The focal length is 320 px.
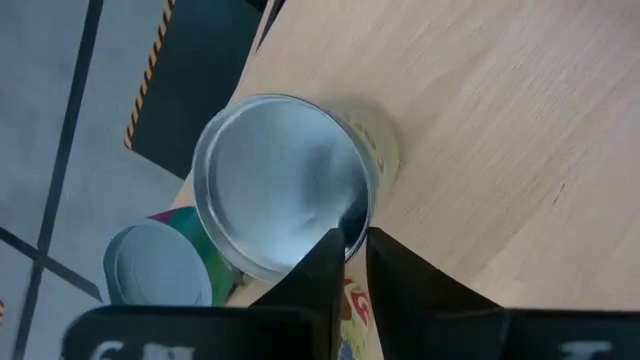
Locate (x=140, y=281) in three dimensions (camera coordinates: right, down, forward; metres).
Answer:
(-0.094, 0.051, 0.165)

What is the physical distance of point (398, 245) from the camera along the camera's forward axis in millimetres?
90

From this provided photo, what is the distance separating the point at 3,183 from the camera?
1627 mm

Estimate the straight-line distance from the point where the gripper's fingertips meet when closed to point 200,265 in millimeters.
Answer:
74

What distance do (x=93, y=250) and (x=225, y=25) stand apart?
3.995 ft

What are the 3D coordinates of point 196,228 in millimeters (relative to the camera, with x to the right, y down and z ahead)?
(-59, 21, 150)

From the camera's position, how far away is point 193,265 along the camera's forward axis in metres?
0.148

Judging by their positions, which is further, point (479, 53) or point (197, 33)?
point (197, 33)

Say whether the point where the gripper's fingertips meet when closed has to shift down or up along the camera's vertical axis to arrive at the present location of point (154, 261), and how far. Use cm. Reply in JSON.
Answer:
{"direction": "down", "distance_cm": 2.0}

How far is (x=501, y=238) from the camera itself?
0.188 metres

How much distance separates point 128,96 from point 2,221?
1.056 metres

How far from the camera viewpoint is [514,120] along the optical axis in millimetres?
178

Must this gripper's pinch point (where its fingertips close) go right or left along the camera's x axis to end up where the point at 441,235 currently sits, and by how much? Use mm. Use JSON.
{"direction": "right", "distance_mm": 62}

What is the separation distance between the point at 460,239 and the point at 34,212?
6.817 feet

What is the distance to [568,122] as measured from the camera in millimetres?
172

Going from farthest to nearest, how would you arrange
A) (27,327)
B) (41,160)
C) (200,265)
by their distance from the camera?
(27,327), (41,160), (200,265)

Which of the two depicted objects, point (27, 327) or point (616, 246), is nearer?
point (616, 246)

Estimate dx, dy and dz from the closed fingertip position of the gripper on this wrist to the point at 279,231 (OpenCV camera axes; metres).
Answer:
(-0.026, -0.001, 0.011)

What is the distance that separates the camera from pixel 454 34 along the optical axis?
179 mm

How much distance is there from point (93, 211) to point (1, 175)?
586mm

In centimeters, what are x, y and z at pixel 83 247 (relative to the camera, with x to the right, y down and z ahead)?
(-115.8, 31.0, 155.0)

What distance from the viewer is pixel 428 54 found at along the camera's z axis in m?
0.184

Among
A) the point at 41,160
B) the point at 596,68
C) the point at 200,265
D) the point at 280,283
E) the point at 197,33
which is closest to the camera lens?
the point at 280,283

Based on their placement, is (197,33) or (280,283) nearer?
(280,283)

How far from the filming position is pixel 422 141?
0.191 m

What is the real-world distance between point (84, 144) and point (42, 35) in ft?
1.670
